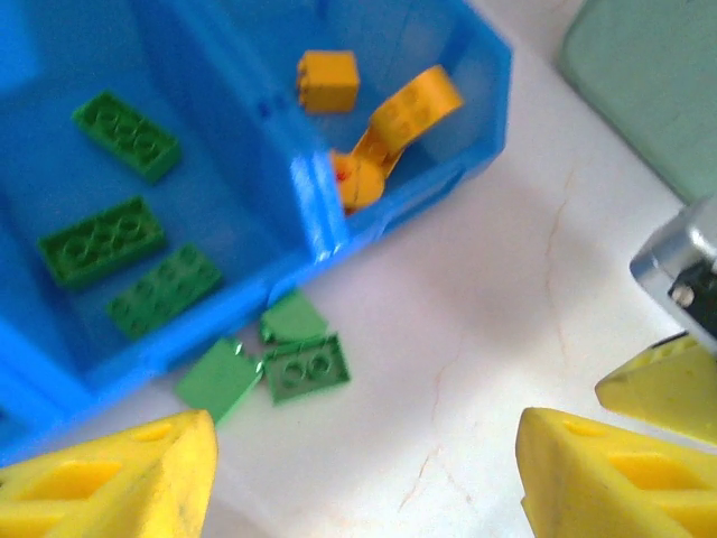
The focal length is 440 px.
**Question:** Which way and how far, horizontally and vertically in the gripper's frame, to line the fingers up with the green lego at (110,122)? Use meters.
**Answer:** left: 0.173, up: 0.032

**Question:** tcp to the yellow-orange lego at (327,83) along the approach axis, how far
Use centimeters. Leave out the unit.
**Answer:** 28.7

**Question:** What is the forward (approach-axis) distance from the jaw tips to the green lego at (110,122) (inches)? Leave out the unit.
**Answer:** 9.5

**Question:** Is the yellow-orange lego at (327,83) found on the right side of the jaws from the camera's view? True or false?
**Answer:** false

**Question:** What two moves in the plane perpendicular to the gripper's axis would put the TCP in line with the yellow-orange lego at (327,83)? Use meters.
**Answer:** left: 0.027, up: 0.054

